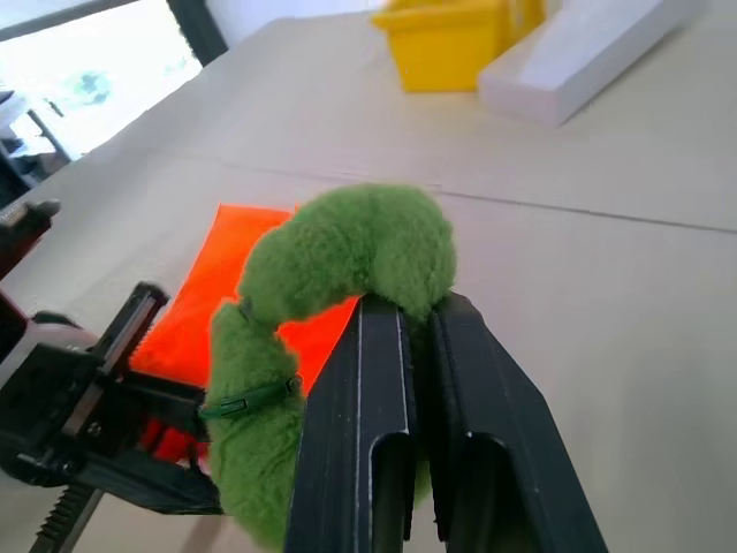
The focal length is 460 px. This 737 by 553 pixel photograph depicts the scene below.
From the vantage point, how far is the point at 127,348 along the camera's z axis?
172 millimetres

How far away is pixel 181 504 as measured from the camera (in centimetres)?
14.2

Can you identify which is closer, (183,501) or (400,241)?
(400,241)

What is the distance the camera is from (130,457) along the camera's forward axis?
15.7 cm

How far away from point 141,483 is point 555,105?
1.197 feet

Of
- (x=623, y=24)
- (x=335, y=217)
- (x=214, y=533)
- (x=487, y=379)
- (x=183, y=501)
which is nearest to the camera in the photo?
(x=487, y=379)

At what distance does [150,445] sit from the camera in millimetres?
176

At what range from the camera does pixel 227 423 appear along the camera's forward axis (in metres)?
0.093

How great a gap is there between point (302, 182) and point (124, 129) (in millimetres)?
481

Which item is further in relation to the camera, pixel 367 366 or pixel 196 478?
pixel 196 478

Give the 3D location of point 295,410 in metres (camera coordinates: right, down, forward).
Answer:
(-0.013, 0.027, 0.089)

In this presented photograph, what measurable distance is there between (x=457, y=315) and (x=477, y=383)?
1.8cm

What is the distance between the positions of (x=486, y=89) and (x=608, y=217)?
17.7 cm

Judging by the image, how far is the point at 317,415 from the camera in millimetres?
70

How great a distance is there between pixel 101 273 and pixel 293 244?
412 millimetres

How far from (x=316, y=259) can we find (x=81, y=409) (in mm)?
119

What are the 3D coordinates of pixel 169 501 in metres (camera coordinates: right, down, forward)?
(-0.061, 0.072, 0.143)

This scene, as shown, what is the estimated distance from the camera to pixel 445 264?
87 millimetres

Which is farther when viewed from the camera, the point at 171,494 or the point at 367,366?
the point at 171,494

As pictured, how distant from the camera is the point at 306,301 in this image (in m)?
0.091

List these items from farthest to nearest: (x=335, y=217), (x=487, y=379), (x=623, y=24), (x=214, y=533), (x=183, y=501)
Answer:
(x=623, y=24)
(x=214, y=533)
(x=183, y=501)
(x=335, y=217)
(x=487, y=379)

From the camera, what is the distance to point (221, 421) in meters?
0.094

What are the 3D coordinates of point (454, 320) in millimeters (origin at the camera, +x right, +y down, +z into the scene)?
(15, 8, 78)
